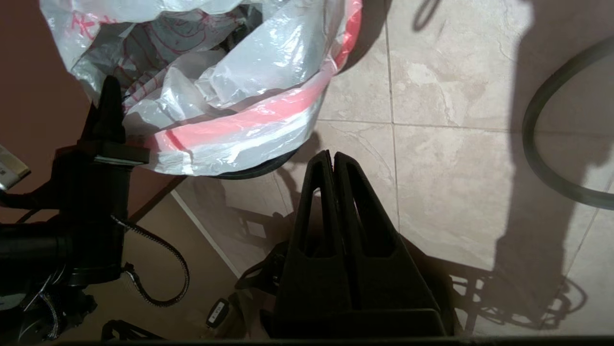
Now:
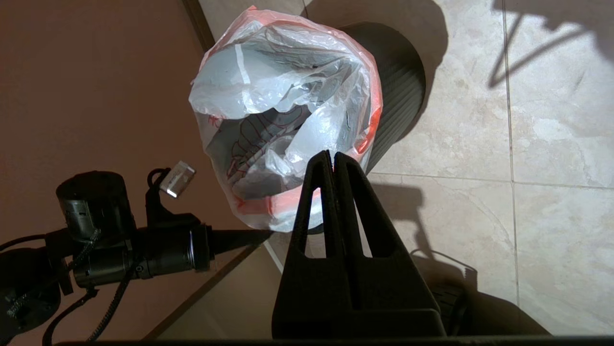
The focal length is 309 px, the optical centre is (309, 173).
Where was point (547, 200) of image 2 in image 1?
[418, 139]
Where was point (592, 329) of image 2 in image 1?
[449, 243]
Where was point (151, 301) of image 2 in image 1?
hidden
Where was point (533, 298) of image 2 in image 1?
[409, 224]
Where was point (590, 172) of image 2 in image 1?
[449, 113]
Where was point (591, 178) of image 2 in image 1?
[450, 118]
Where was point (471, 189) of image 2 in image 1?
[360, 131]
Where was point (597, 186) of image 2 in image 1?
[454, 125]
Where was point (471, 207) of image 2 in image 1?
[360, 148]
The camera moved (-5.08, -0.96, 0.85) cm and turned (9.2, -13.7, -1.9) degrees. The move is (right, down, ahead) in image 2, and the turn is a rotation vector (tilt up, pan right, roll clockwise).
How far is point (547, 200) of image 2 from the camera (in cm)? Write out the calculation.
In image 1: (418, 139)
Lens distortion: small
With the camera's turn undone = (418, 139) rotated by (-9.2, 13.7, 1.9) degrees = (510, 193)
Disparity in x = 510 − 547 = -37 px
Pixels from centre = 510 − 309 = 201 px
Depth = (focal length × move right − pixels from centre × move ahead) / disparity = (309 × (-5.08) − 201 × 0.85) / (-37) = (-1569.72 − 170.85) / (-37) = -1740.57 / (-37) = 47.0 cm
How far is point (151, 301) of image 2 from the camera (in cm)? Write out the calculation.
In image 1: hidden, so can't triangulate
Depth by eye ≈ 68.7 cm
